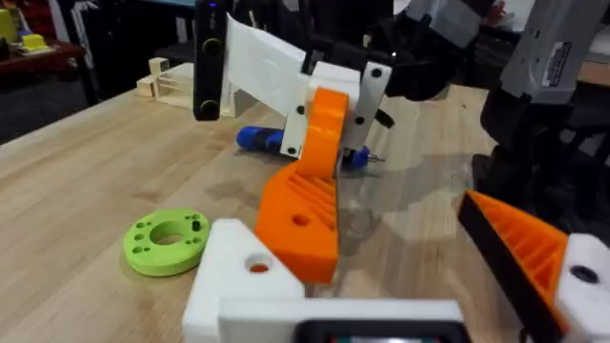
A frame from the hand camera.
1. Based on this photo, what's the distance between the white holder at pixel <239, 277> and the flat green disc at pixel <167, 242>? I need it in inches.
About 11.1in
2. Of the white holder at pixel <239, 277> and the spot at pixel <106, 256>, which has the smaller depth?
The white holder at pixel <239, 277>
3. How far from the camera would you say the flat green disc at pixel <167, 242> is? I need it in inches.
About 14.9in
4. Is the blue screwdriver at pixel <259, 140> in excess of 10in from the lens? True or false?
True
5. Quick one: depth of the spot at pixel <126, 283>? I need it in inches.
About 13.2in
